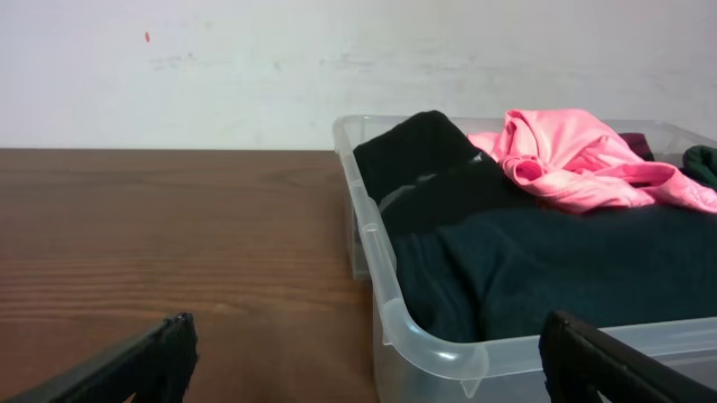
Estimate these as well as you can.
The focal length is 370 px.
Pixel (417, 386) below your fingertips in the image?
Yes.
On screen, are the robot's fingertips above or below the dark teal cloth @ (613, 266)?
Below.
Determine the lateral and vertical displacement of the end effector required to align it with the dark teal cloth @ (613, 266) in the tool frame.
139 mm to the right, 47 mm down.
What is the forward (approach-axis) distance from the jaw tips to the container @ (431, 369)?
24 mm.
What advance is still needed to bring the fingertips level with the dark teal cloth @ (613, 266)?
92 mm.
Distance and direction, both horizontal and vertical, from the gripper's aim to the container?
27 mm to the right, 45 mm down.
